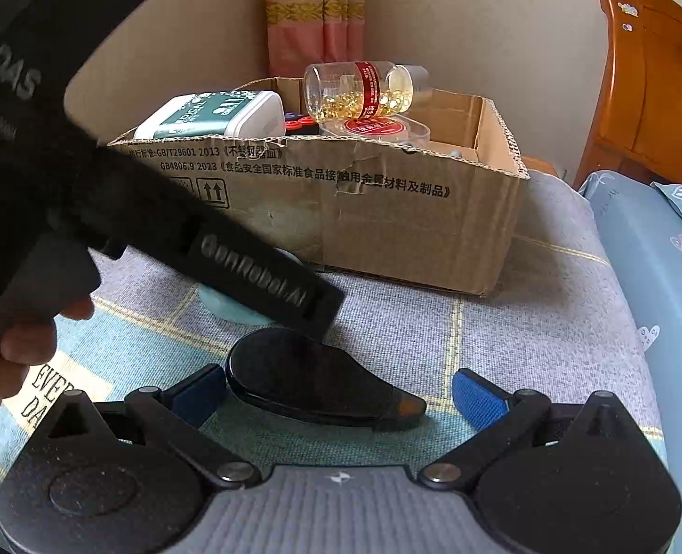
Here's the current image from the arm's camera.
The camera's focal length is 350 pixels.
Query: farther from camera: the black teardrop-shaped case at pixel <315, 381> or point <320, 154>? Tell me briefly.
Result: Point <320, 154> sits farther back.
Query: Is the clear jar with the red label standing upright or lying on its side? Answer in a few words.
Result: Lying on its side
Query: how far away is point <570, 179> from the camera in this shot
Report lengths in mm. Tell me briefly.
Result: The camera is 976 mm from point <570, 179>.
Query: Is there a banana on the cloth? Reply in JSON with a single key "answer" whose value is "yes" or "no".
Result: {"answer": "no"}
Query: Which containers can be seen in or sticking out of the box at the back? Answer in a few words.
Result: White bottle with green label, clear jar, round clear-sided container
